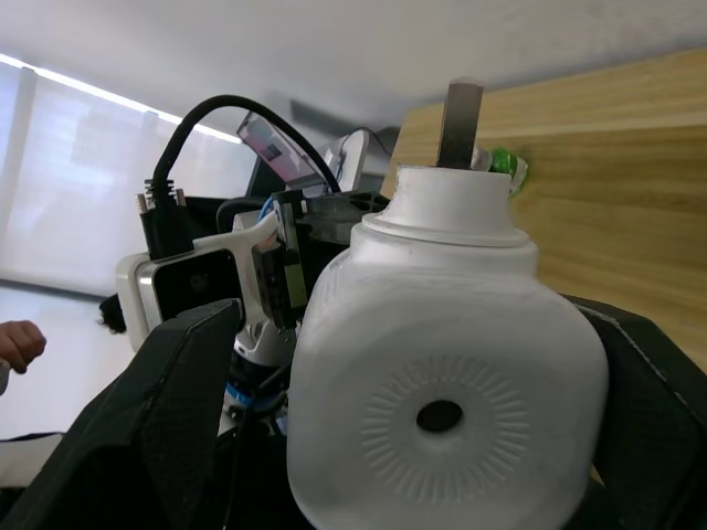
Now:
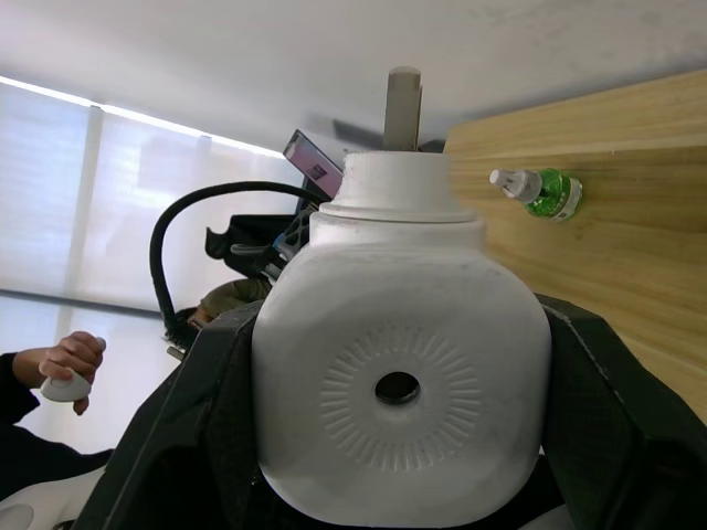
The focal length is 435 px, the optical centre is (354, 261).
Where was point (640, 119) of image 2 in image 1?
[580, 105]
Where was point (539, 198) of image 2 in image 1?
hidden
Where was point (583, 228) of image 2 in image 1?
[527, 204]
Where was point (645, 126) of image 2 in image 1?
[585, 111]
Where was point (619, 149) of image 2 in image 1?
[561, 132]
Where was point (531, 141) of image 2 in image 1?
[482, 125]
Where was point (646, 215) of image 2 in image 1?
[583, 191]
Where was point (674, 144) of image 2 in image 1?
[608, 127]
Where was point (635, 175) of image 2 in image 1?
[575, 155]
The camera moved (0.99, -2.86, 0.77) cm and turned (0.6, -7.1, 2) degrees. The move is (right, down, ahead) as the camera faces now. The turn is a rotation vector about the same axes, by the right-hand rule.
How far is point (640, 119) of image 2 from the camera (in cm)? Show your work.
Same point in image 1: (580, 105)
Lens distortion: small
Corrected for the turn = (580, 105) rotated by (-0.6, 7.1, -2) degrees = (646, 89)
Parallax in y = 89 - 119 = -30 px
Pixels from centre = 89 - 261 = -172 px
Depth = (focal length * move down - pixels from centre * move ahead) / parallax = (435 * (-2.86) - (-172) * 0.77) / (-30) = (-1244.1 - (-132.44)) / (-30) = -1111.66 / (-30) = 37.1 cm
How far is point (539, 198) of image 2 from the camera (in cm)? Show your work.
Same point in image 1: hidden, so can't triangulate
Estimated depth ≈ 39.3 cm
